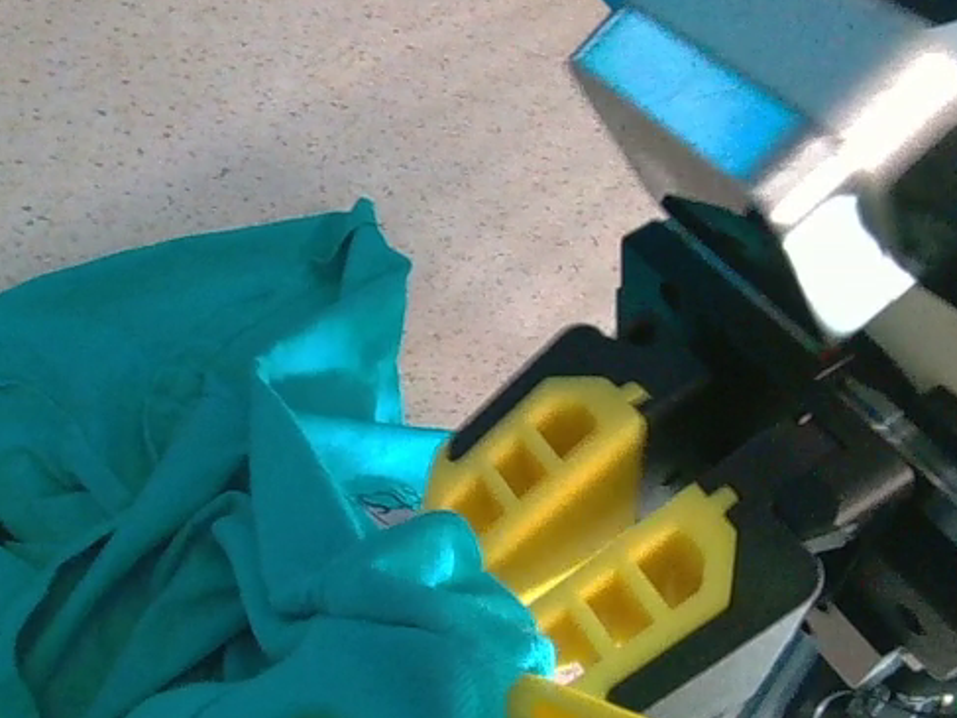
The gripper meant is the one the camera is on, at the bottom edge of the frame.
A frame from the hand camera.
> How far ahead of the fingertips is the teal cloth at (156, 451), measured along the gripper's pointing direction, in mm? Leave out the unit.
239
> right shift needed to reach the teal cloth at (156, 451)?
no
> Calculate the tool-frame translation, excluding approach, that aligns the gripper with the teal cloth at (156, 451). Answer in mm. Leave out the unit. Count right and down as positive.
-149, 96
